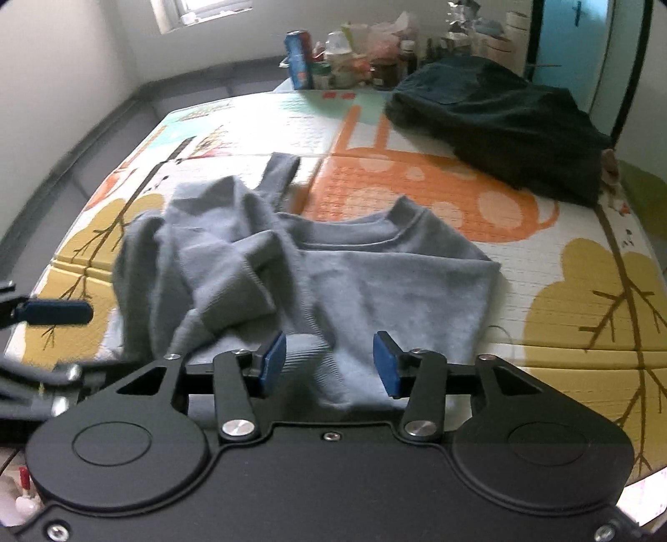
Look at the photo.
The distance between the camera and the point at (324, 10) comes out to 1.010 metres.
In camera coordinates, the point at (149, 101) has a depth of 1.448 metres.
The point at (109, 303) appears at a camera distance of 0.381 metres.
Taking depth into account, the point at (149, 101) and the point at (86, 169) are 0.580 metres apart.
